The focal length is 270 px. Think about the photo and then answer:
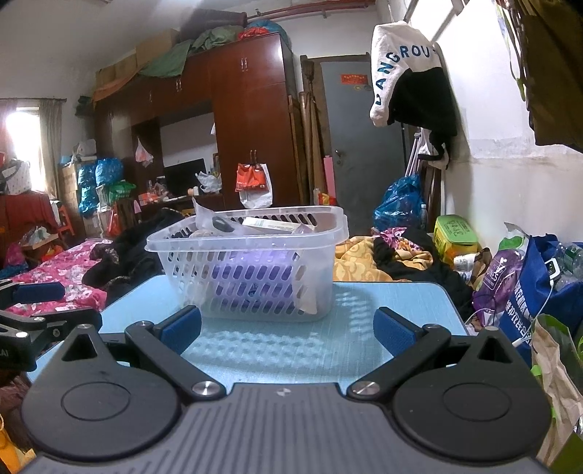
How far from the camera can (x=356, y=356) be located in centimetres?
28.7

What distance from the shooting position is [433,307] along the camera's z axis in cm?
35.8

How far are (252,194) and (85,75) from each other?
11.233 ft

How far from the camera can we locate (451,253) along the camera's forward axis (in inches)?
40.75

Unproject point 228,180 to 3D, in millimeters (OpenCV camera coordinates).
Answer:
(-601, -659, 2648)

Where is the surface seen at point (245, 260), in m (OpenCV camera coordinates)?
(-0.054, 0.019, 0.344)

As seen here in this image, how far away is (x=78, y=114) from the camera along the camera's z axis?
2727 millimetres

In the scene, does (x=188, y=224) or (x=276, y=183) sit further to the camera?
(x=276, y=183)

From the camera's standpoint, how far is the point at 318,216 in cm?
47.2

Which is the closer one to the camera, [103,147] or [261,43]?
[261,43]

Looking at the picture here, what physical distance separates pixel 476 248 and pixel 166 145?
3565 millimetres

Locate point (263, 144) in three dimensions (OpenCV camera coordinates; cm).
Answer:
(-22.8, -95.8, 246.3)

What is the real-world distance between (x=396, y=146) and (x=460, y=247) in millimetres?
1856

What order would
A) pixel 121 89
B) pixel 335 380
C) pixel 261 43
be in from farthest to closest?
pixel 121 89 > pixel 261 43 > pixel 335 380

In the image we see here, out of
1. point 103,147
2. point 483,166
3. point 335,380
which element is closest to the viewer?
point 335,380

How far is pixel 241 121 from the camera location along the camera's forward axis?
243.8cm

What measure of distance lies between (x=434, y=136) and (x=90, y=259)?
88.38 inches

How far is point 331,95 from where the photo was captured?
244.7 cm

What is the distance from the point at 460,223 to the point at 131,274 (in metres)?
1.546

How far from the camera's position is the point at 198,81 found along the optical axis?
7.785 feet

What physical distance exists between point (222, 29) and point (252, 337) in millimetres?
3074

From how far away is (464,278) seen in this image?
96.9cm

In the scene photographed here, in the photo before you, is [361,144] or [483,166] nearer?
[483,166]
